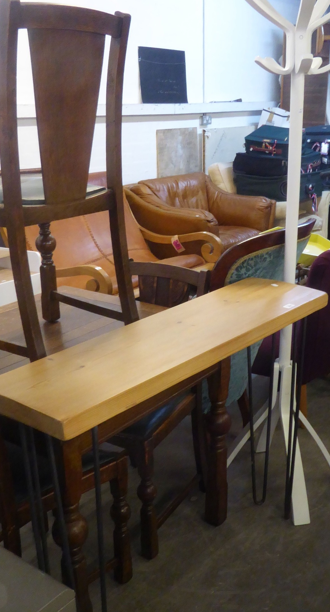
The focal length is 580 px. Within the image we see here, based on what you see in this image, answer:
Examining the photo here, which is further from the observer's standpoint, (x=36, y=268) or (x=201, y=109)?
(x=201, y=109)

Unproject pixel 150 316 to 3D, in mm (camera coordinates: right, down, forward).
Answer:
(-38, 29, 1576)

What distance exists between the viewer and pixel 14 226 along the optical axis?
128cm

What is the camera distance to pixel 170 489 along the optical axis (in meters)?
2.20

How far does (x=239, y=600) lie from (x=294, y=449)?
1.59 feet

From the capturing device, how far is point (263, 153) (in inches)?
198

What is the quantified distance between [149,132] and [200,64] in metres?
0.98

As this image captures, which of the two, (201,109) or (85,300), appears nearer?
(85,300)

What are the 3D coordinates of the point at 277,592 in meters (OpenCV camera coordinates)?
(0.33, 0.85, 1.70)

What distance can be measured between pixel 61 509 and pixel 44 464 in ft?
1.10

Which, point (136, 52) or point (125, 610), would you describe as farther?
point (136, 52)

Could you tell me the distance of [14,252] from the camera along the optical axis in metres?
1.33

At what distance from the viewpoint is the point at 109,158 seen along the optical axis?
1527 millimetres

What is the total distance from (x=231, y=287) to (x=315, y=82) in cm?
533

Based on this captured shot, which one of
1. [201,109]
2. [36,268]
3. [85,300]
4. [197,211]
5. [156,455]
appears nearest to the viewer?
[85,300]

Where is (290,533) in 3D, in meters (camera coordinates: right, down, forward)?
(0.42, 0.77, 1.94)

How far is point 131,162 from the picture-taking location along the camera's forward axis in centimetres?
475

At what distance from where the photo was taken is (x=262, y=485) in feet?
7.09

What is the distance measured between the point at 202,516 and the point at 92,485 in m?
0.71

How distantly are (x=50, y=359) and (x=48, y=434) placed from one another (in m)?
0.27

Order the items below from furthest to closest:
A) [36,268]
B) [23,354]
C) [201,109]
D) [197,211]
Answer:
[201,109] > [197,211] > [36,268] > [23,354]

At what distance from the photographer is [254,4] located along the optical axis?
1.75 m

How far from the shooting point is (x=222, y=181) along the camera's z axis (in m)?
5.12
